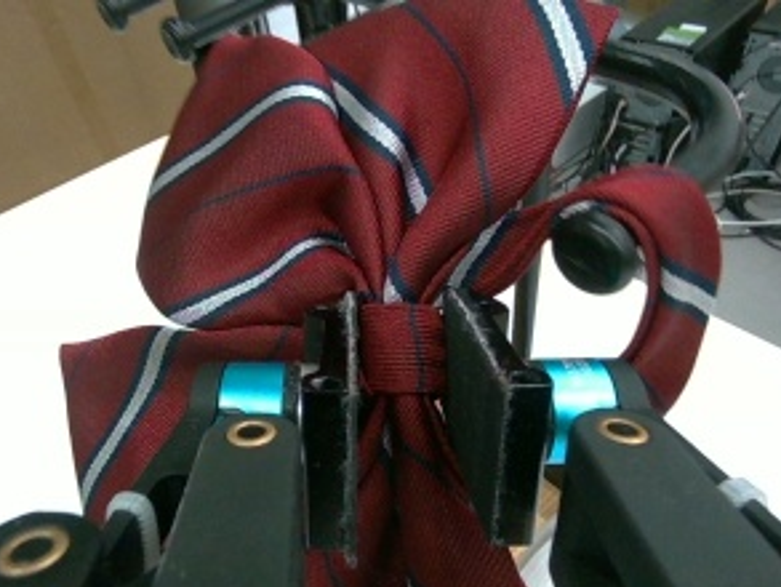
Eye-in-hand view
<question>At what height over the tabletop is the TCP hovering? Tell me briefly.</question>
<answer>The fingertips are 15.8 centimetres off the tabletop.</answer>
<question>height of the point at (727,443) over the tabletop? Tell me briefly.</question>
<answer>The point at (727,443) is 0.0 centimetres above the tabletop.</answer>
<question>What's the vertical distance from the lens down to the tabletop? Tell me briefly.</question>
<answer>The camera is 24.3 centimetres above the tabletop.</answer>
